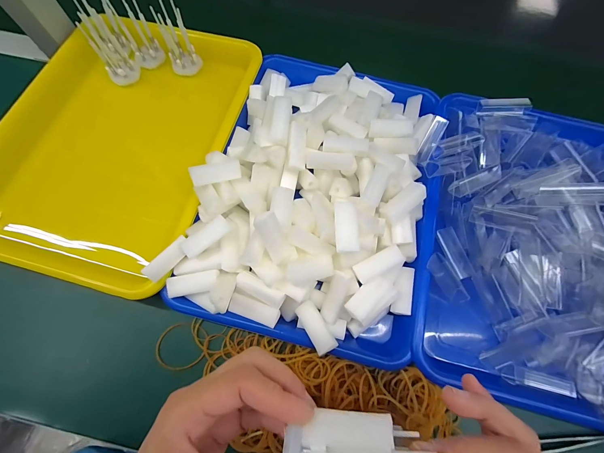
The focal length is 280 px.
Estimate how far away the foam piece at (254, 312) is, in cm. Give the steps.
Opposite edges: (230, 300), (278, 319)
Physical span ≈ 4.7 cm
Span in the image = √((278 - 230)² + (319 - 300)²) = 52 px
Distance = focal length · physical span / span in the image = 280 · 4.7 / 52 = 25.3 cm
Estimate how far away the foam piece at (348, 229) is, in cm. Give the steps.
Opposite edges: (345, 200), (348, 252)
Physical span ≈ 4.5 cm
Span in the image = √((348 - 345)² + (252 - 200)²) = 52 px
Distance = focal length · physical span / span in the image = 280 · 4.5 / 52 = 24.2 cm
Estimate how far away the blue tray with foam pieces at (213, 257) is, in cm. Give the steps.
Opposite edges: (379, 79), (305, 346)
Physical span ≈ 28.3 cm
Span in the image = √((379 - 305)² + (346 - 79)²) = 277 px
Distance = focal length · physical span / span in the image = 280 · 28.3 / 277 = 28.6 cm
